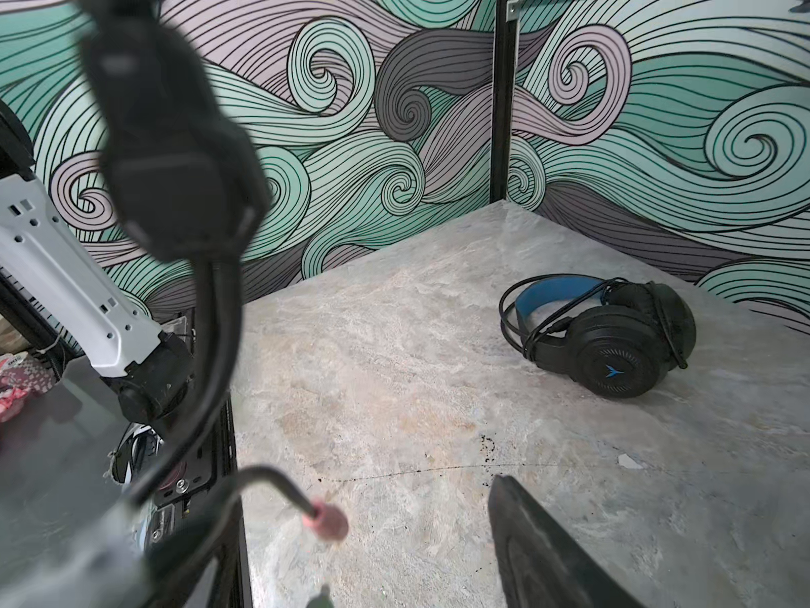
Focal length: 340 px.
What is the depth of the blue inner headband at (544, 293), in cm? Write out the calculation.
True size ~ 11.5 cm
Edges: (515, 306), (588, 276)
Apparent size = sqrt((588 - 515)**2 + (306 - 276)**2) = 79 px
Depth = focal length * true size / apparent size = 340 * 11.5 / 79 = 49.5 cm
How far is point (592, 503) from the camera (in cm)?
33.8
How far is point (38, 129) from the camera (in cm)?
51.5
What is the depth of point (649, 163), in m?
0.555
